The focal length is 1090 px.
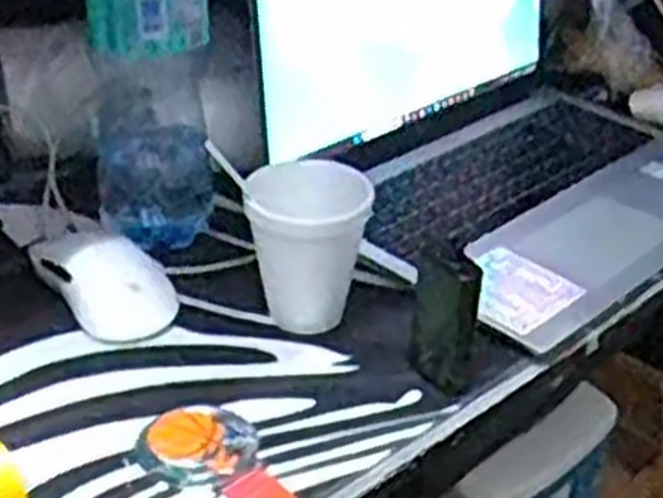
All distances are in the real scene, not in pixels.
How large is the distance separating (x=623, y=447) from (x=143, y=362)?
0.674 metres

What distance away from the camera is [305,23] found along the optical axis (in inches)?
34.80

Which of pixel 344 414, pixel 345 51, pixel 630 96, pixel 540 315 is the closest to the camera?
pixel 344 414

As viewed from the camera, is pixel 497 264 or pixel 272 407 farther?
pixel 497 264

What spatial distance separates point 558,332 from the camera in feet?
2.287

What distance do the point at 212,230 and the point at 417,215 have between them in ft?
0.498

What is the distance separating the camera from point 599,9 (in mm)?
989

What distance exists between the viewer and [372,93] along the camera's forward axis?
2.927 ft

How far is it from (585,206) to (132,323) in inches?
14.27

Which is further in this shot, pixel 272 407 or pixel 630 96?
pixel 630 96

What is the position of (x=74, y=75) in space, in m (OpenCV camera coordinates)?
(-0.185, -0.125, 0.796)

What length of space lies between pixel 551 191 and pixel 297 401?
31.8cm

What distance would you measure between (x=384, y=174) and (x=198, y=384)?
274mm

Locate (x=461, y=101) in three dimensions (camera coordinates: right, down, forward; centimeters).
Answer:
(11.2, -12.7, 92.8)

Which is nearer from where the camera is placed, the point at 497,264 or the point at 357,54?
the point at 497,264

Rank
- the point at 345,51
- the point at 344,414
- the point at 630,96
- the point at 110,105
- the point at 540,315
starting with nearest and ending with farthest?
the point at 344,414, the point at 540,315, the point at 110,105, the point at 345,51, the point at 630,96

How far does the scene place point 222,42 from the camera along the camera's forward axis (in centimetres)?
75.5

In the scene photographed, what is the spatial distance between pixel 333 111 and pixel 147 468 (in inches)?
15.38

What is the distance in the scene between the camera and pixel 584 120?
95.1 cm

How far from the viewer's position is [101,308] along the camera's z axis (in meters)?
0.689

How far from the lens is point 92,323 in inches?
26.99

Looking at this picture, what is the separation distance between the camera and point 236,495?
1.859 feet

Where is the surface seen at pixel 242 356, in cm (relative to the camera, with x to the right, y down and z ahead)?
(-5.4, 6.5, 67.2)
